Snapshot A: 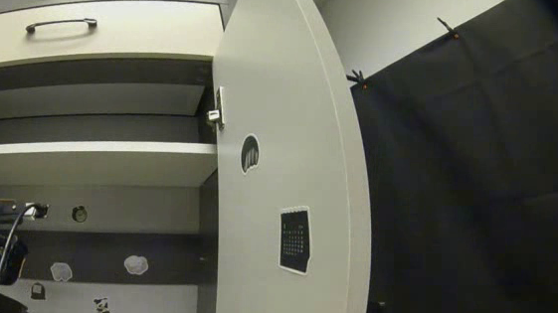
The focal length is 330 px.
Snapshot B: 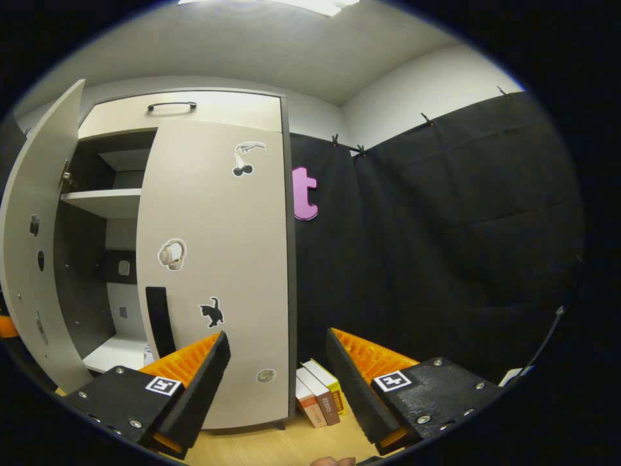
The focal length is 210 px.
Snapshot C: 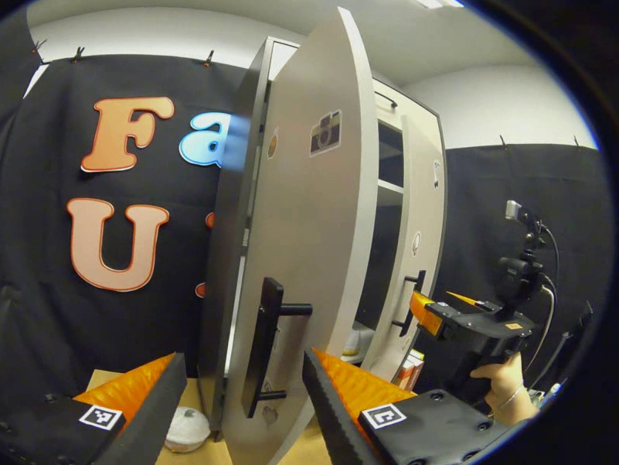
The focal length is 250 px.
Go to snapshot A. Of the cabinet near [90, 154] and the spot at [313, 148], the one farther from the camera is the cabinet near [90, 154].
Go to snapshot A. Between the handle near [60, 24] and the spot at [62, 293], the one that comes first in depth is the handle near [60, 24].
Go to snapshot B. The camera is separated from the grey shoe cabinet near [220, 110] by 379 millimeters.
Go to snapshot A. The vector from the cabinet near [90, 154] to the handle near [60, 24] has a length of 277 millimeters.
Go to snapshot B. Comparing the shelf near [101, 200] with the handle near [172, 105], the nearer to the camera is the shelf.
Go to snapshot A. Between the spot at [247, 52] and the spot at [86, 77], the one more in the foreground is the spot at [247, 52].
